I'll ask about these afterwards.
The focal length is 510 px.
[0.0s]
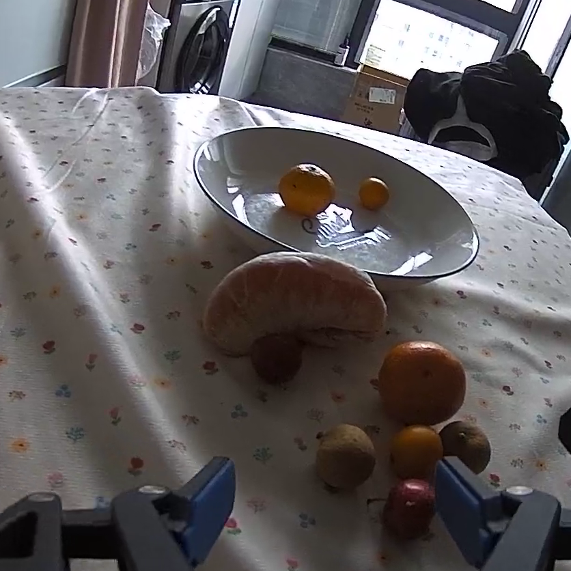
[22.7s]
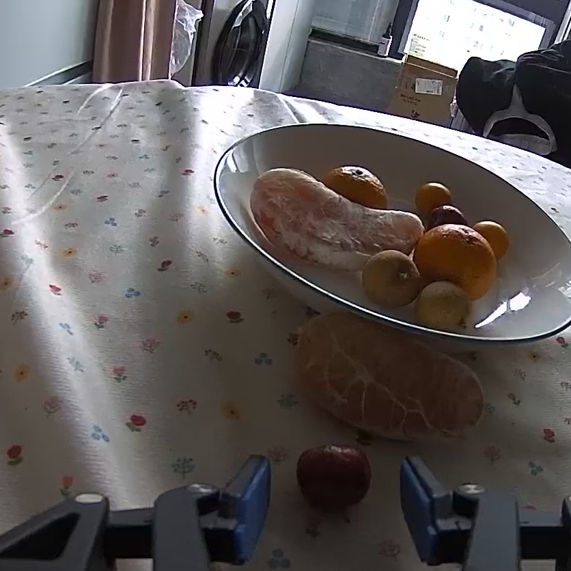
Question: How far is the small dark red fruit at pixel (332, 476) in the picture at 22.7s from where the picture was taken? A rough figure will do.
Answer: 16 cm

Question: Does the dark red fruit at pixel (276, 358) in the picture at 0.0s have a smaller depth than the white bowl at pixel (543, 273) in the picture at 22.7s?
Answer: yes

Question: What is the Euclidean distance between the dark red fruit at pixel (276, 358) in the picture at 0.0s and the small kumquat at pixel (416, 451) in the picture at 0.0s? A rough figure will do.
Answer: 8 cm

